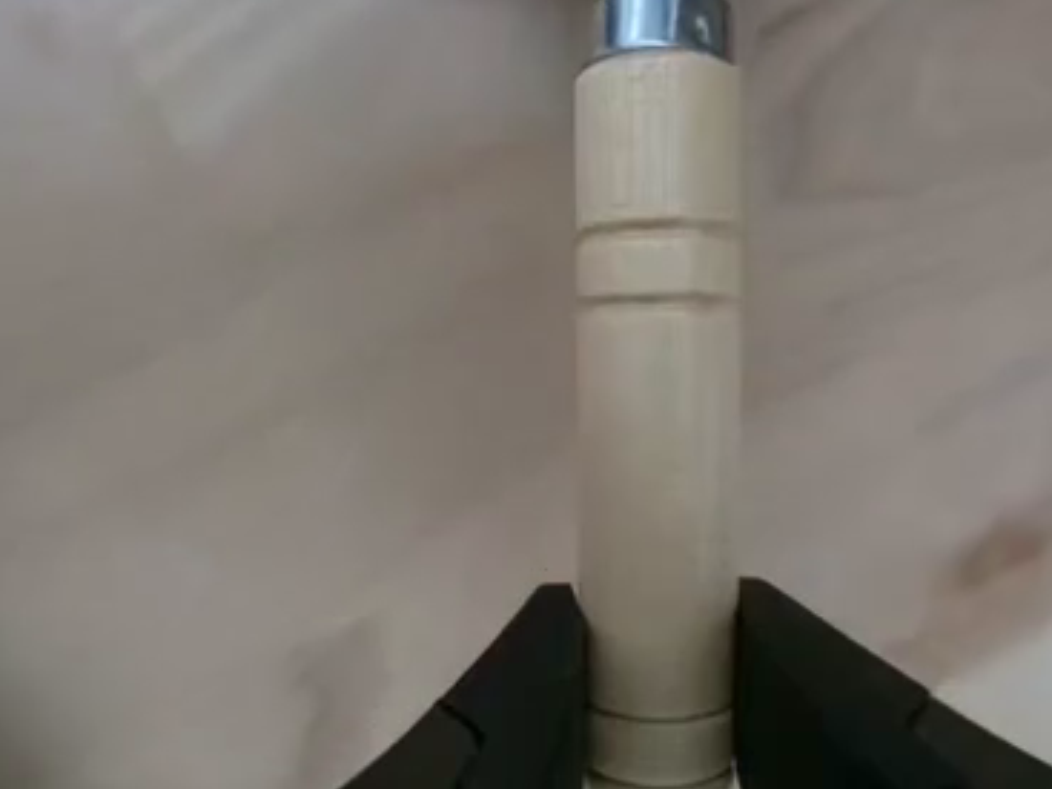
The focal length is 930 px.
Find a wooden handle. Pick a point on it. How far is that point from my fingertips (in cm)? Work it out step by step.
Where the fingertips would meet: at (641, 616), depth ≈ 11.0 cm
Wooden handle: at (657, 96), depth ≈ 8.8 cm
Forward = object depth - fingertip depth = 8.8 - 11.0 = -2.2 cm
Right of the fingertips ≈ 0.0 cm
Down from the fingertips ≈ -5.3 cm
Total distance = sqrt(forward^2 + right^2 + down^2) = sqrt((-2.2)^2 + 0.0^2 + (-5.3)^2) = 5.7 cm
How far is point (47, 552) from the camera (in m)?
0.129
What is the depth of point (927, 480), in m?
0.139
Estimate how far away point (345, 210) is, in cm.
11.8
